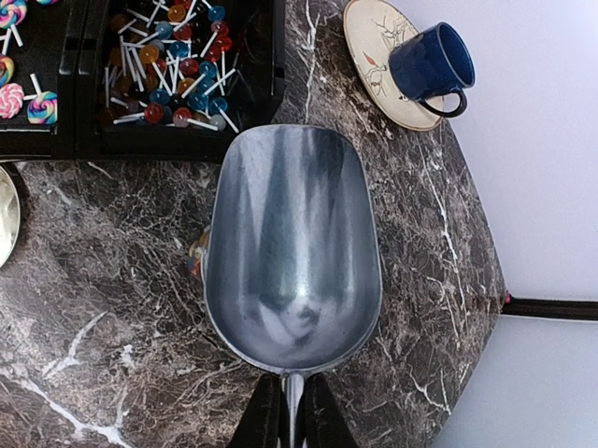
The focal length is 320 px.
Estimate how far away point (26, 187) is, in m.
0.170
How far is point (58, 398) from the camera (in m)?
0.166
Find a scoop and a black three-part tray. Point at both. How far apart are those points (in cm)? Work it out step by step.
Scoop: pixel (293, 282), depth ≈ 11.7 cm
Black three-part tray: pixel (67, 36), depth ≈ 11.5 cm
Difference across the image ≈ 16.2 cm
Depth difference = 11.7 - 11.5 = 0.2 cm
Distance = √(difference across the image² + depth difference²) = √(16.2² + 0.2²) = 16.2 cm
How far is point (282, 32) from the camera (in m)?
0.185
